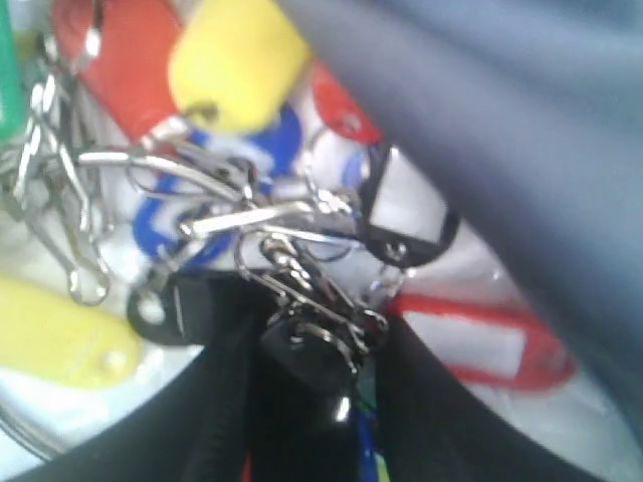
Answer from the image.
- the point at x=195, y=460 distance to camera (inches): 2.5
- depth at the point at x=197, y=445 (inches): 2.7
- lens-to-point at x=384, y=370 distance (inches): 3.8
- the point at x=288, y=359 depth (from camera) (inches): 3.8
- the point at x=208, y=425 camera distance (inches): 2.9
